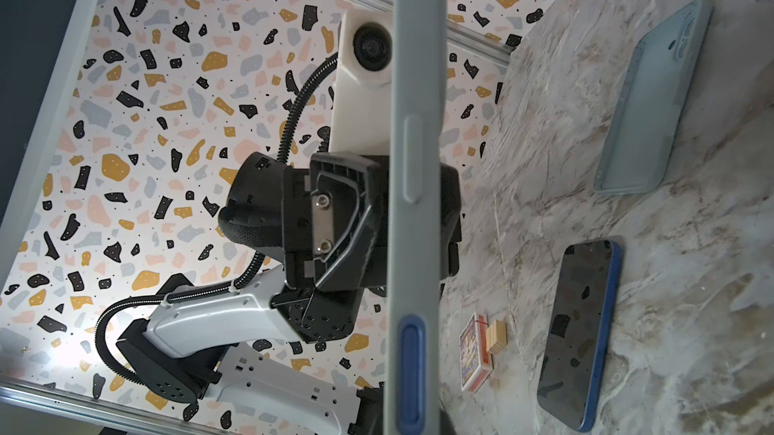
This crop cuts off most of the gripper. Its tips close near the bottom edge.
[request] How far forward, along the gripper's axis, is the blue phone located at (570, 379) from the tips of the jaws?
[reply] Around 0.145 m
[request] Which side would I find the blue phone on relative to my fingers, left or right?
[reply] Right
